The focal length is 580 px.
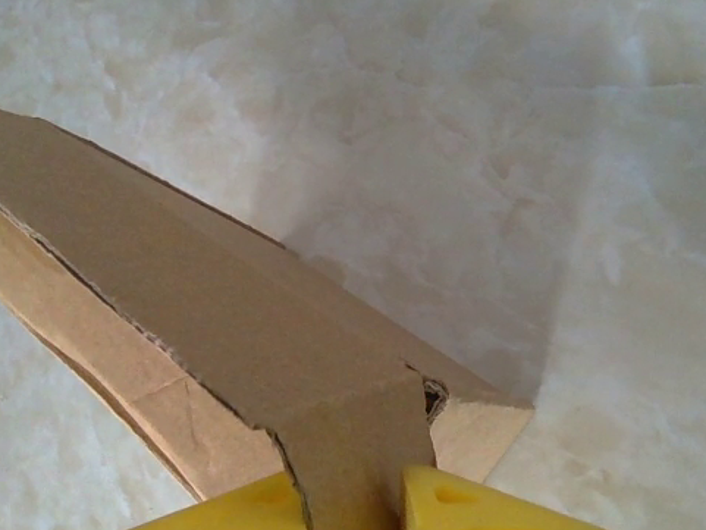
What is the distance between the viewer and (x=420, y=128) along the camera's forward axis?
0.296 meters

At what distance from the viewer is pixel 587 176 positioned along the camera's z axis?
25.6 centimetres

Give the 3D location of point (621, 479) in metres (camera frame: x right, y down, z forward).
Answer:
(0.106, 0.085, 0.224)

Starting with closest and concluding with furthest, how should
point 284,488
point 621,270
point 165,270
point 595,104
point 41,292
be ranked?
point 284,488 < point 165,270 < point 41,292 < point 621,270 < point 595,104

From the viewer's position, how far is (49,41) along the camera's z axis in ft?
1.454

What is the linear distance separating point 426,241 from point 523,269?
48 mm

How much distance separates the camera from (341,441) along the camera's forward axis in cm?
7.9

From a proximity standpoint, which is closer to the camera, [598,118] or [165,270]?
[165,270]

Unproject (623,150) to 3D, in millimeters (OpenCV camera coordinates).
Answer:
(119, -50, 252)

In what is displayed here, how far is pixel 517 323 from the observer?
254mm

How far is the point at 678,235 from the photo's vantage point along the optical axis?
23.6 cm

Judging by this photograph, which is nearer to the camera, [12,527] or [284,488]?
[284,488]

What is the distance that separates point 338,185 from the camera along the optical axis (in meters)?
0.308

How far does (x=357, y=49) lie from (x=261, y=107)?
0.065 metres

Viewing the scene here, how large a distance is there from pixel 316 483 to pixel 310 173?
25.6 cm

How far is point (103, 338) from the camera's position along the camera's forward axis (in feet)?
0.472

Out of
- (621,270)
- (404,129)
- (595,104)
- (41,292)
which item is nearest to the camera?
(41,292)

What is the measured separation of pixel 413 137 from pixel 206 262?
200 mm

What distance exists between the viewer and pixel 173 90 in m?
0.376

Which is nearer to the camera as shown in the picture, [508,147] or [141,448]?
[508,147]

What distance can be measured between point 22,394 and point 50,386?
0.082 ft

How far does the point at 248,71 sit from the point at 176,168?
74 millimetres

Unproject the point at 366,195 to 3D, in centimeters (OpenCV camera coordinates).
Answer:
(0.7, -3.6, 30.0)
